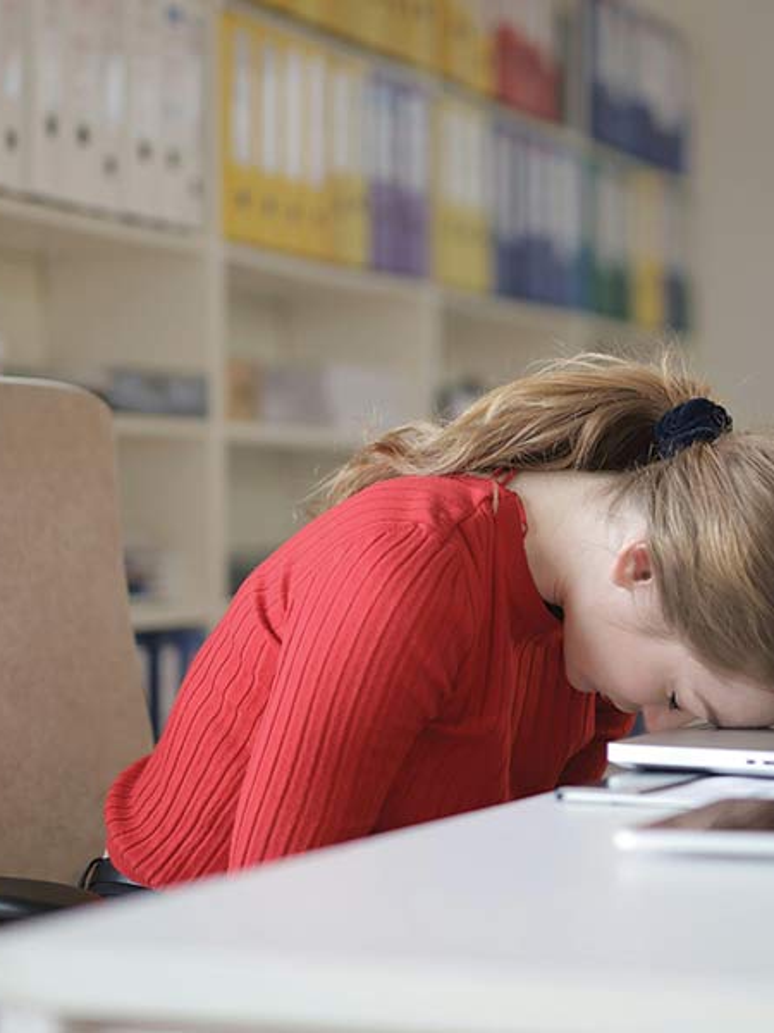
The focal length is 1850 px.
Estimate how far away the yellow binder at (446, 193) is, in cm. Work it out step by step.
Edge pixels: (450, 101), (448, 286)
Real size ≈ 36.9 cm
Size in pixels = √((450 − 448)² + (286 − 101)²) = 185 px
Distance = focal length × real size ÷ size in pixels = 1850 × 36.9 ÷ 185 = 369.0 cm
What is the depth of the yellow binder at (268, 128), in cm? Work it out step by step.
Edge pixels: (268, 32), (271, 248)
Real size ≈ 36.4 cm
Size in pixels = √((271 − 268)² + (248 − 32)²) = 216 px
Distance = focal length × real size ÷ size in pixels = 1850 × 36.4 ÷ 216 = 311.8 cm
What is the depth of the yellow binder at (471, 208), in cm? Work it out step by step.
Edge pixels: (464, 101), (468, 291)
Real size ≈ 39.0 cm
Size in pixels = √((468 − 464)² + (291 − 101)²) = 190 px
Distance = focal length × real size ÷ size in pixels = 1850 × 39.0 ÷ 190 = 379.7 cm
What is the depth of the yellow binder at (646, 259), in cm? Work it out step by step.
Edge pixels: (646, 169), (646, 328)
Real size ≈ 39.6 cm
Size in pixels = 328 − 169 = 159 px
Distance = focal length × real size ÷ size in pixels = 1850 × 39.6 ÷ 159 = 460.8 cm
